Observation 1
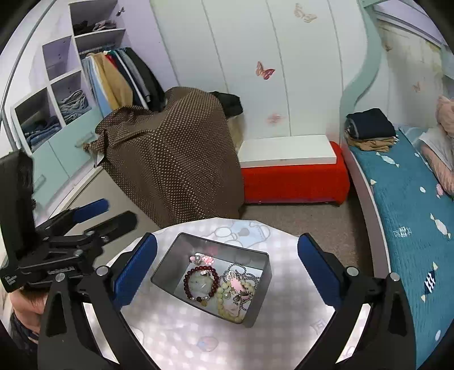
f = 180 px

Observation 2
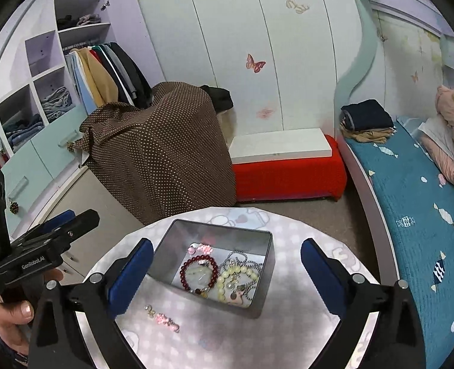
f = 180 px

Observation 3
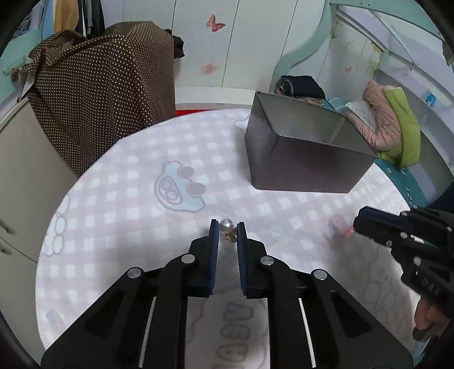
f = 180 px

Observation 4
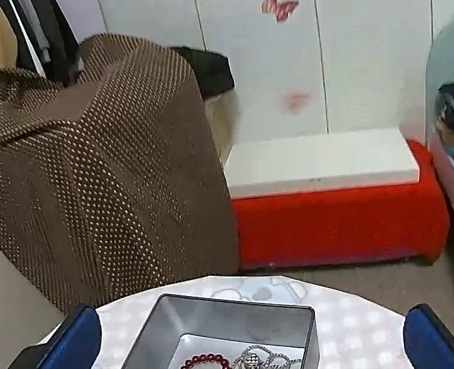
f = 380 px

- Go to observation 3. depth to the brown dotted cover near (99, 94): 36.2 cm
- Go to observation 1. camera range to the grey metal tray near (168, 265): 23.6 cm
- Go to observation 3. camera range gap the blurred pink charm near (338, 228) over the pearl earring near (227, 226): 2.7 cm
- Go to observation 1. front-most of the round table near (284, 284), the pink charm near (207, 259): the round table
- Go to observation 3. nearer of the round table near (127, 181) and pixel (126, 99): the round table near (127, 181)
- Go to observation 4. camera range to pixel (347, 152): 120.8 cm
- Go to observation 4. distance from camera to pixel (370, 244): 116.7 cm
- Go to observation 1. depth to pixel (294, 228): 105.2 cm
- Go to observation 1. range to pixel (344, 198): 98.3 cm
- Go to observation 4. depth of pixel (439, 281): 111.4 cm
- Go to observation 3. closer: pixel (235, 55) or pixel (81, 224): pixel (81, 224)
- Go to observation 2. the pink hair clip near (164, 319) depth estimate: 19.6 cm
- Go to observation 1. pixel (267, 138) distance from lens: 124.7 cm
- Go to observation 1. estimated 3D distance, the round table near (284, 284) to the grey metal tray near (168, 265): 17.6 cm
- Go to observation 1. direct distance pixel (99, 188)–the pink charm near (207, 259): 75.8 cm
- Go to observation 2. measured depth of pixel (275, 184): 109.7 cm
